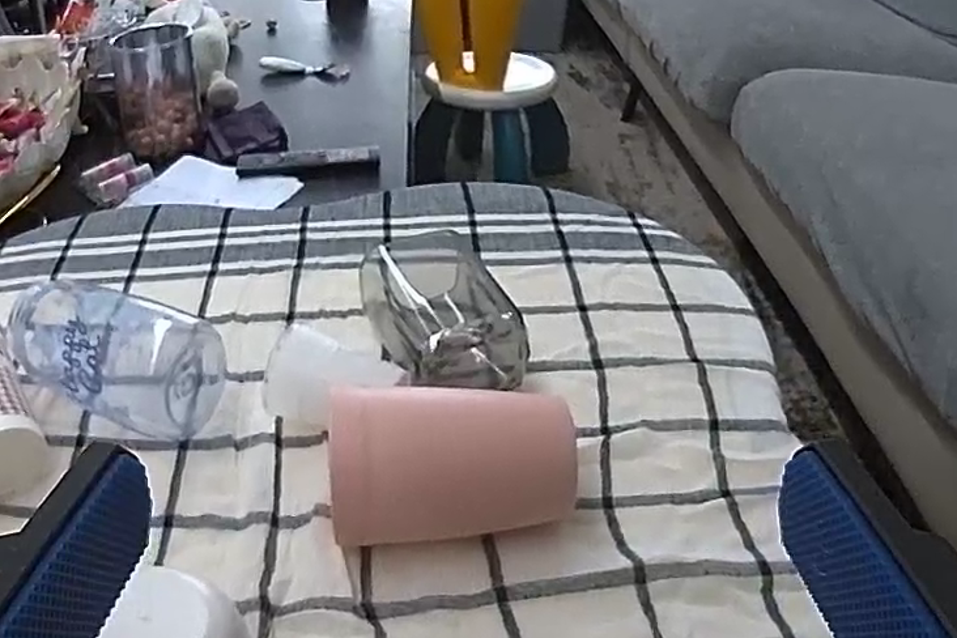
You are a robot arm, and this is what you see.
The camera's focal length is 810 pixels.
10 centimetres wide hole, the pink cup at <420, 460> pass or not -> yes
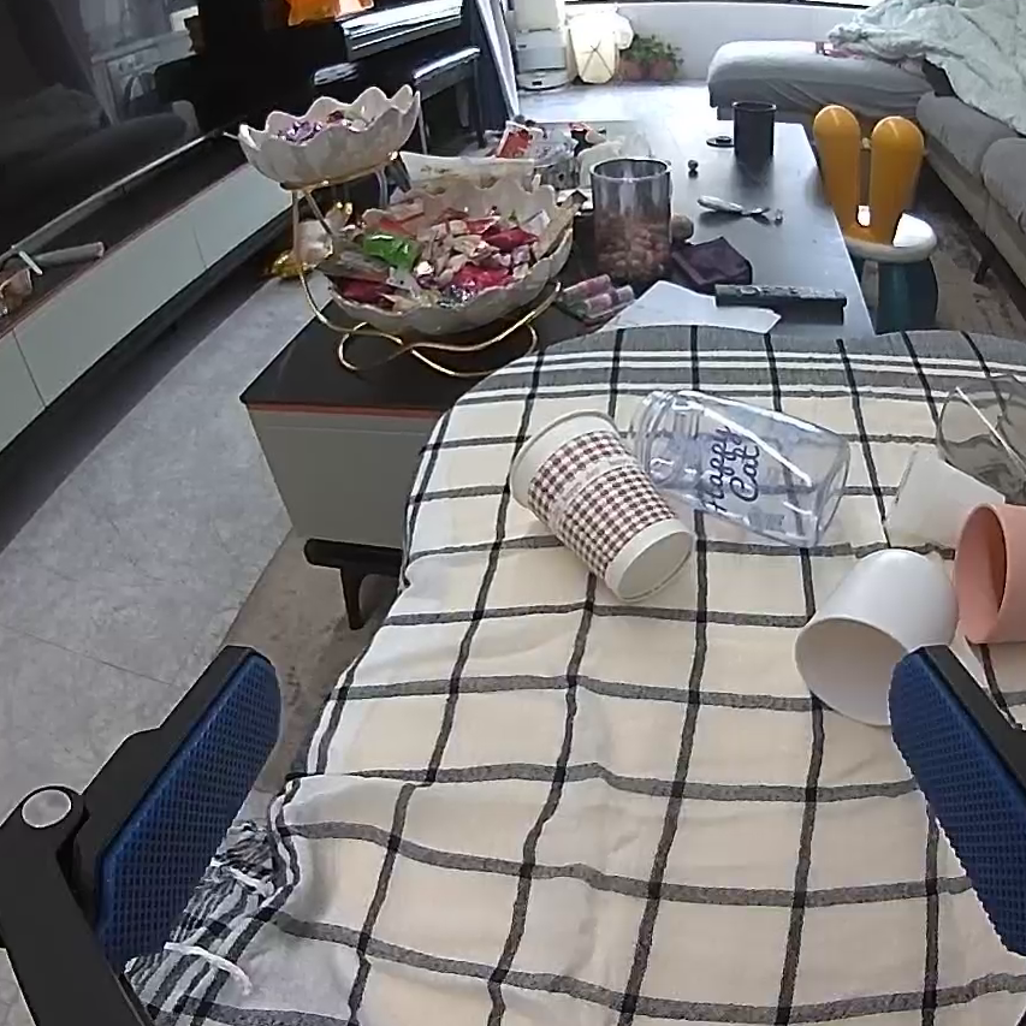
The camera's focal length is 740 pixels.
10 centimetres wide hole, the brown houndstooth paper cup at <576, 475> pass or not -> yes
